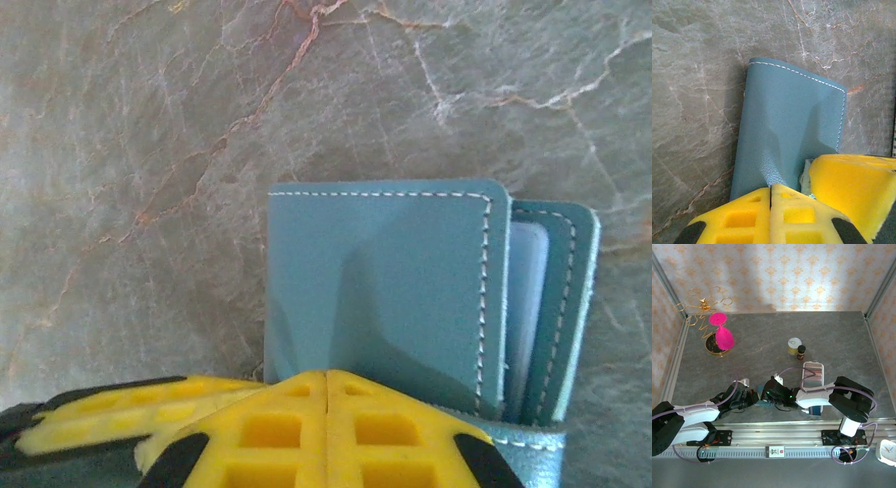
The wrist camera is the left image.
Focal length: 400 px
Q: how far between the card holder at (377, 273) and the spot at (237, 359)
[A] 1.7 inches
[B] 3.3 inches
A: B
Q: Which one is less deep in the scene, the spot at (269, 282) or the card holder at (377, 273)?
[A] the card holder at (377, 273)
[B] the spot at (269, 282)
A: A
Q: Of the spot at (137, 442) and the spot at (201, 152), which lies nearer to the camera?
[A] the spot at (137, 442)
[B] the spot at (201, 152)
A: A
